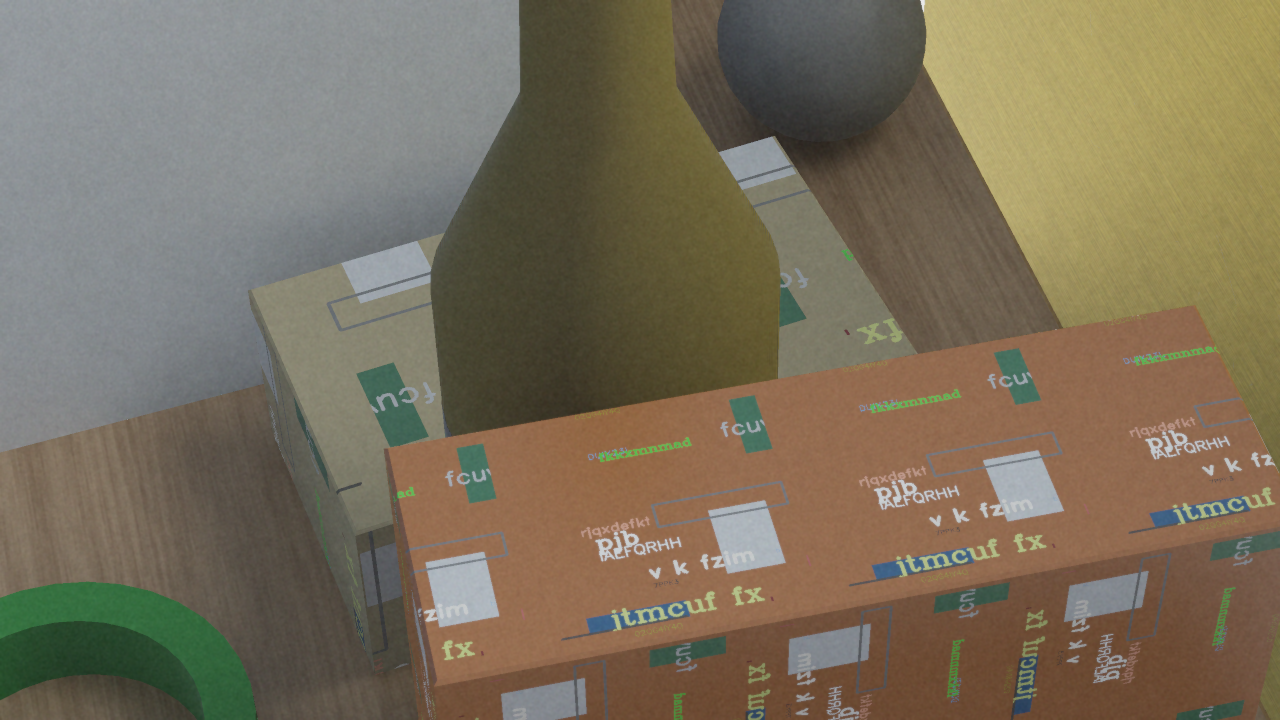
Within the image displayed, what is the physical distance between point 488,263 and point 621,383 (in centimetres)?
3.7

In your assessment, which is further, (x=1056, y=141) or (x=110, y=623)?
(x=1056, y=141)

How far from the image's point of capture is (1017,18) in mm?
1458

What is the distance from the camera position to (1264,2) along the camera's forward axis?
1152 mm

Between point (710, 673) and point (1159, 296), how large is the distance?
0.86 meters

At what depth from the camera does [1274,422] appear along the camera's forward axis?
1235 mm

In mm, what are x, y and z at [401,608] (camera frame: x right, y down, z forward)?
(-64, 67, 742)

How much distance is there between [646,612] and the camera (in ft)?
1.67

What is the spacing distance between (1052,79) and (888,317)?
0.69m

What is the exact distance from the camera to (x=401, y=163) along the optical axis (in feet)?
2.59

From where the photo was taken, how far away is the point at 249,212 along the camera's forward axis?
2.569ft

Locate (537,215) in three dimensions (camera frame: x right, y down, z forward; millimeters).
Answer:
(-21, -29, 562)

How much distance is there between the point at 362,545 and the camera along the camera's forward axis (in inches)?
28.26

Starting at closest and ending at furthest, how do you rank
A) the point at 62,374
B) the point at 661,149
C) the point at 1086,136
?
the point at 661,149, the point at 62,374, the point at 1086,136

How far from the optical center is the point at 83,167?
75.1 cm

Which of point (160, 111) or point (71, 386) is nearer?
point (160, 111)

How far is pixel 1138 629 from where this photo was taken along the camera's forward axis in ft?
1.76

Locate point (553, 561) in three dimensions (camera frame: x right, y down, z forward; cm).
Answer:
(-1.6, 3.8, 51.7)

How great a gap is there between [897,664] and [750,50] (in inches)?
14.62

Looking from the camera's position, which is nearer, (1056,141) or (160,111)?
(160,111)

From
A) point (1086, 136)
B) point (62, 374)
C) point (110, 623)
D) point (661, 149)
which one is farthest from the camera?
point (1086, 136)

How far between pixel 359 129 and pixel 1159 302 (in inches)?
25.90

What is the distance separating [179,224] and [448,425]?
0.19 m
